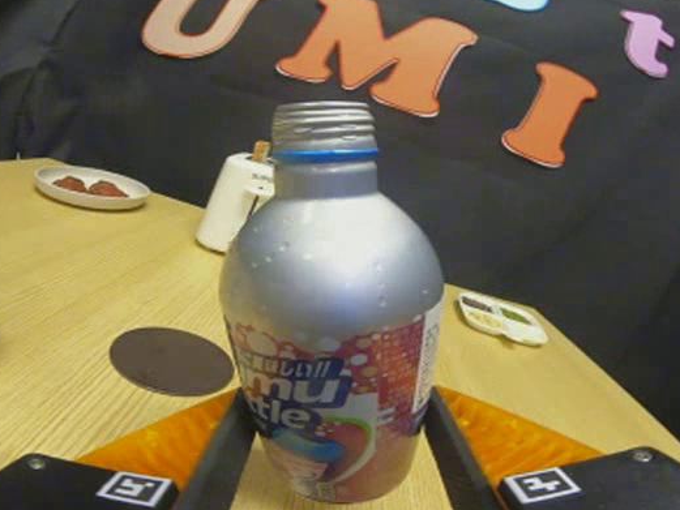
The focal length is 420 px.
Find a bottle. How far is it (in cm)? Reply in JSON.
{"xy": [329, 265], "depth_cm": 10.5}
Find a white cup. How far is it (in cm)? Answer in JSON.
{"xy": [242, 189], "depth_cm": 62.5}
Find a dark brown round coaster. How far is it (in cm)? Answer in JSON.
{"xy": [166, 359], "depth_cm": 33.2}
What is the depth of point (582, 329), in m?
0.847
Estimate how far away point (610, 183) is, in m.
0.788
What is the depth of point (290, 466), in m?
0.132
